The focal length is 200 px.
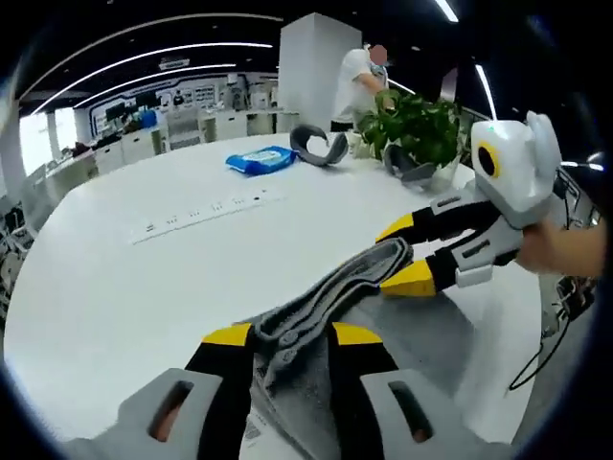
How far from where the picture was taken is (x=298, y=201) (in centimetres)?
36.5

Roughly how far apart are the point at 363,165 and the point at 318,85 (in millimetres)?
2642

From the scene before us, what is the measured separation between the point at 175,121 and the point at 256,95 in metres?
1.637

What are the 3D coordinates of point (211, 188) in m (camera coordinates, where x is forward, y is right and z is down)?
(0.394, -0.185, -0.094)

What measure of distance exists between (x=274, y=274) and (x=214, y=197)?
0.724 ft

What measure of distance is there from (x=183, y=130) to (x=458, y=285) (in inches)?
106.05

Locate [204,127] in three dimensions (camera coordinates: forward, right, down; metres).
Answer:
(2.050, -1.154, -1.284)

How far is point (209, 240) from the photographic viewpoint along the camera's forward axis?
26.4cm

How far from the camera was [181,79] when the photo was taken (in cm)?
364.0

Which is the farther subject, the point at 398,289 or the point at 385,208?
the point at 385,208

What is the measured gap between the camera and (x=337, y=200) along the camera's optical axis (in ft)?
1.247

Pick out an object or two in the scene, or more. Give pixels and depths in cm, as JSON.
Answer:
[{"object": "person", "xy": [362, 81], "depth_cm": 94.6}, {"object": "blue wipes pack", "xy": [261, 158], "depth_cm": 48.3}, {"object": "potted plant", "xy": [417, 125], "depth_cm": 45.2}]

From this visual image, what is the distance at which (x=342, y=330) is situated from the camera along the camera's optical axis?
0.096 meters

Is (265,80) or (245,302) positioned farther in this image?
(265,80)

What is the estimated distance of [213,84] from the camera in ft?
13.869

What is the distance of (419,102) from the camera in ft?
1.347

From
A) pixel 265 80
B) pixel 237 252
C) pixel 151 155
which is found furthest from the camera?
pixel 265 80

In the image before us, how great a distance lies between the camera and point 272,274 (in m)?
0.226
